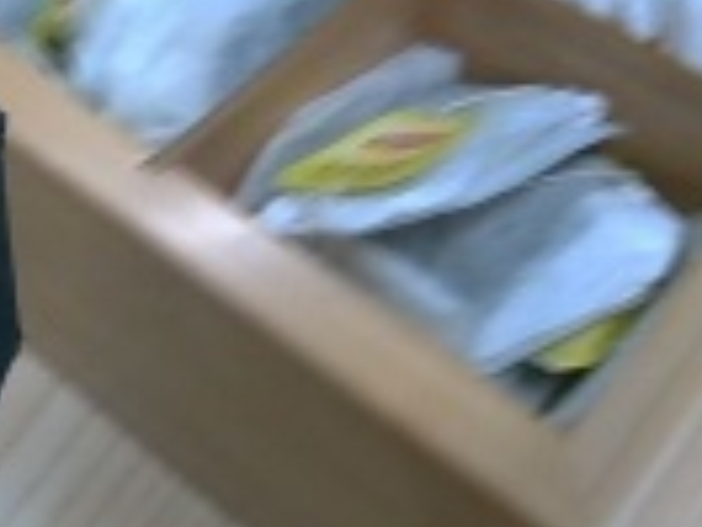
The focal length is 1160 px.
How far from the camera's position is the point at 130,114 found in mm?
190

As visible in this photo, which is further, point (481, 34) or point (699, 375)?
point (481, 34)

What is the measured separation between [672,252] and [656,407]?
0.128 feet

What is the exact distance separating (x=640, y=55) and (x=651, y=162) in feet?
0.060

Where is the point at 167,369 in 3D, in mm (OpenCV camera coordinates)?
(-30, 17, 186)

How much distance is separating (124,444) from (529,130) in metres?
0.098

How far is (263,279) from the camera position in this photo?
0.156 meters

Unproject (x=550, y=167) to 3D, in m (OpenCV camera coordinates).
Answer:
(0.033, -0.016, 0.192)

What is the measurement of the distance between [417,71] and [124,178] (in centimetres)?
6.7

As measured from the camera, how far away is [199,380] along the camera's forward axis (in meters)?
0.180

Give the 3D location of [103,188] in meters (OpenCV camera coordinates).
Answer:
(-0.035, -0.011, 0.163)

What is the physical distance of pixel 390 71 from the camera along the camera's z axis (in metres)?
0.206

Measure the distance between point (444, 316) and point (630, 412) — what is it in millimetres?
32

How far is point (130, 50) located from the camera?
0.194 meters

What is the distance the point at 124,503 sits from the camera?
0.212 meters

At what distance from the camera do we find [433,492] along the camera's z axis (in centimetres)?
15.3

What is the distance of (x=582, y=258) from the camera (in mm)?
182

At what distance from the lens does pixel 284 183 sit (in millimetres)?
180
